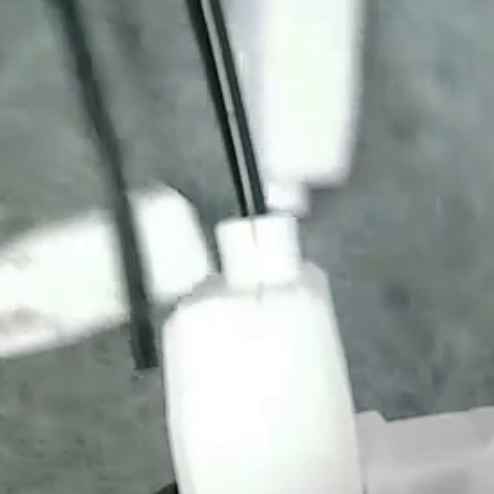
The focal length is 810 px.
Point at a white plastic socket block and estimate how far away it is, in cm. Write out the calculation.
Pixel: (259, 403)
Edge pixels: (176, 470), (357, 444)
Size in the image = √((357 − 176)² + (470 − 444)²) = 183 px
Physical size ≈ 2.5 cm
Distance = focal length × physical size ÷ size in the image = 810 × 2.5 ÷ 183 = 11.1 cm
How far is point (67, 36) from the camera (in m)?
0.176
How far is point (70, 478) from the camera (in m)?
0.205
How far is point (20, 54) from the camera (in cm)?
17.4
